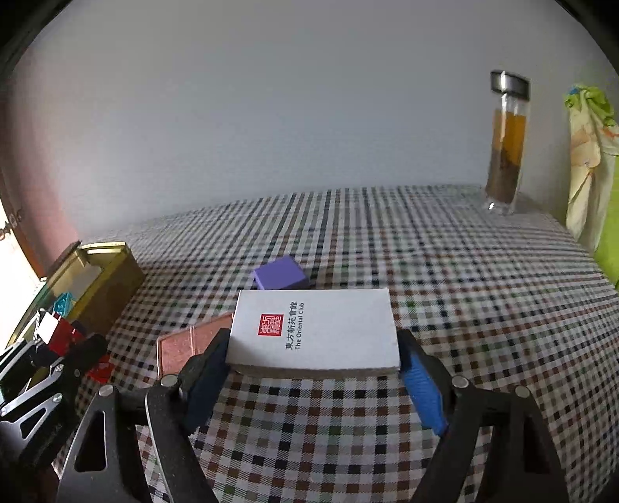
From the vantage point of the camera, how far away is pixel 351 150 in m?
0.343

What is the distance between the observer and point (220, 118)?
0.318 m

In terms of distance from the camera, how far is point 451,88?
10.27 inches

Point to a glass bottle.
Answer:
(507, 142)

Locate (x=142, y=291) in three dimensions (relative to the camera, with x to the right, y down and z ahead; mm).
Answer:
(-196, 44, 230)

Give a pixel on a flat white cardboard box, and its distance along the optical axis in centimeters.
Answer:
[314, 334], 9.8 centimeters

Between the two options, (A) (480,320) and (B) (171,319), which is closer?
(A) (480,320)

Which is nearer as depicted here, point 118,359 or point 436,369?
point 436,369

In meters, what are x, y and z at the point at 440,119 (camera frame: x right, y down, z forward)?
(0.203, -0.212, 0.295)

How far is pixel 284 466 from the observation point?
0.091 m

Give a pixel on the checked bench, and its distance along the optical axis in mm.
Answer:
(428, 291), 182 mm

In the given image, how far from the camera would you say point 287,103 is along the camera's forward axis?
0.305 meters

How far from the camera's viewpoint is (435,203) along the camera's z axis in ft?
1.009

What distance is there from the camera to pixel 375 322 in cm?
9.9

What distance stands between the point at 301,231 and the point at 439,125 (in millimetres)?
277

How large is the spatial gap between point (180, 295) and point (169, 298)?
0.045ft

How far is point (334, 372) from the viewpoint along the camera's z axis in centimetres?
8.8

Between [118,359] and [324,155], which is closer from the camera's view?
[118,359]

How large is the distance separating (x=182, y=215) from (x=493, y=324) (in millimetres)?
464

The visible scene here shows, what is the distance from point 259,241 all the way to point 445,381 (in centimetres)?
24.7
